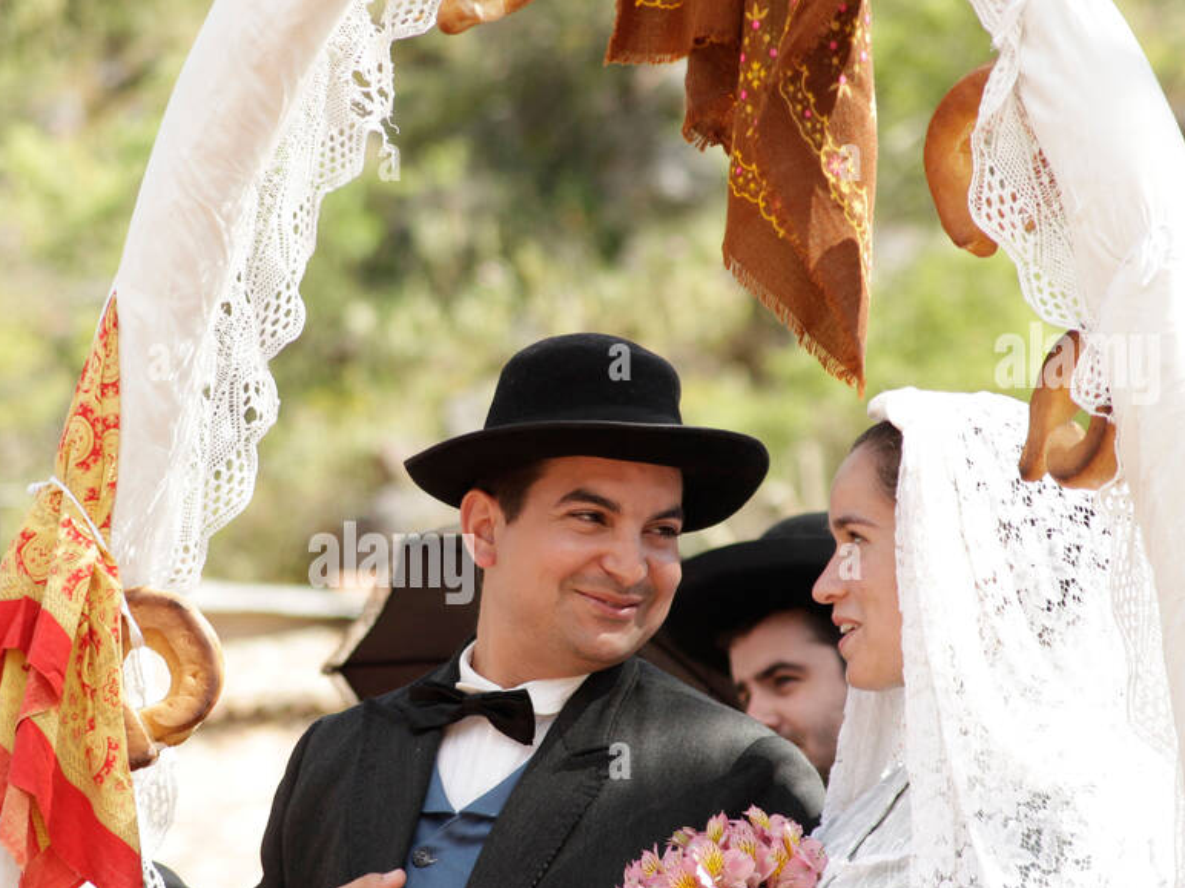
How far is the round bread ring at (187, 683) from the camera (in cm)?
297.5
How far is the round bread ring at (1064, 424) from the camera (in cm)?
252.9
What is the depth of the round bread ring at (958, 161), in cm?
260.7
